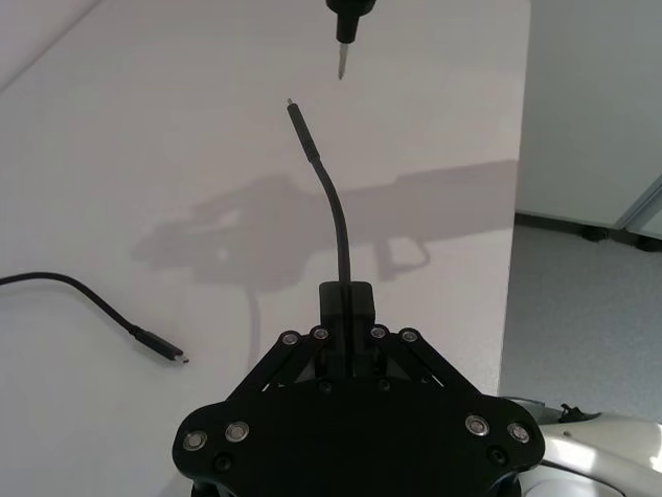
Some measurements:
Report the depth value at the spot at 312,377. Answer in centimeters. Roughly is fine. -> 14 cm
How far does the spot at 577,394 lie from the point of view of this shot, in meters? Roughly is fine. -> 1.14 m
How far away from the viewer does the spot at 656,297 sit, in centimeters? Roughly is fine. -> 132 cm
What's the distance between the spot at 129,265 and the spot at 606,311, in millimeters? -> 1439 mm
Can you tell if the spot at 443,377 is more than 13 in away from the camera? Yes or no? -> no
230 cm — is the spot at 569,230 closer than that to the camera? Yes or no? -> yes
